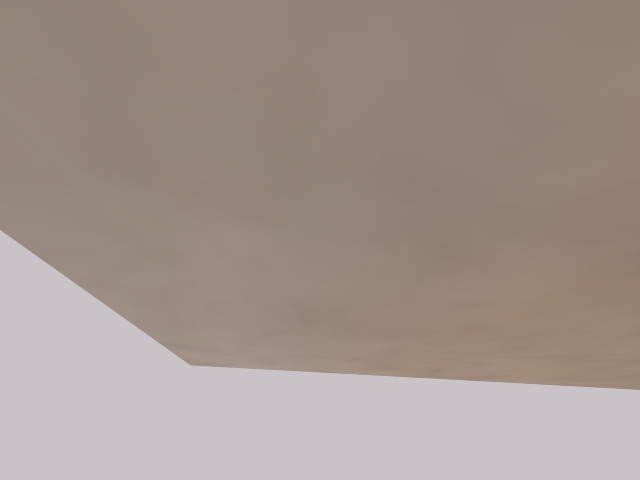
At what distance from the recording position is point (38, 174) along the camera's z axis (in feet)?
1.10

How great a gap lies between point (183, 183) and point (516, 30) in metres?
0.40

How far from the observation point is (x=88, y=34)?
21.0 centimetres

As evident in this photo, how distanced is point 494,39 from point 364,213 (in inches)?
9.28

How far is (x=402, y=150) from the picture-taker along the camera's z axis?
0.29 meters

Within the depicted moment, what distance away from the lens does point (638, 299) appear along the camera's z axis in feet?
2.05

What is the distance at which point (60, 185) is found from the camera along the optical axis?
0.35 metres

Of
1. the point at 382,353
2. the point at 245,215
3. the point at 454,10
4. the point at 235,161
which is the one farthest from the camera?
the point at 382,353

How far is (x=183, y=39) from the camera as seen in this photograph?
21.1 centimetres

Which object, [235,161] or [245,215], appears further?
[245,215]

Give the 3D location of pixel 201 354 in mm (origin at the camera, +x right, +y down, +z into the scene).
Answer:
(-659, 636, 1321)

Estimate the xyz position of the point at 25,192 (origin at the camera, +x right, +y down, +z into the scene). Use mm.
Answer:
(-452, -73, 365)

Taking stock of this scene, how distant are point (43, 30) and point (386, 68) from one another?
0.31 metres

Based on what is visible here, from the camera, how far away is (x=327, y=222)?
15.96 inches

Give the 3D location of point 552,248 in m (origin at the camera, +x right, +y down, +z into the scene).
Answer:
(0.442, 0.016, 0.451)

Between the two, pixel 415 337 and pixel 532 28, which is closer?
pixel 532 28

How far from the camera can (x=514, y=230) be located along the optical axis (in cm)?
41.2

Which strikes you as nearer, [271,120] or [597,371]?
[271,120]

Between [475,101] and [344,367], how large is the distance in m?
1.64

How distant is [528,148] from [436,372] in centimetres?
178.3

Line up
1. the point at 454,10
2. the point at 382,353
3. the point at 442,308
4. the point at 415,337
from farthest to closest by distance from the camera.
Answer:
the point at 382,353
the point at 415,337
the point at 442,308
the point at 454,10

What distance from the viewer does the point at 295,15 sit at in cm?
19.7

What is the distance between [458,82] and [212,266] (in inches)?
20.80
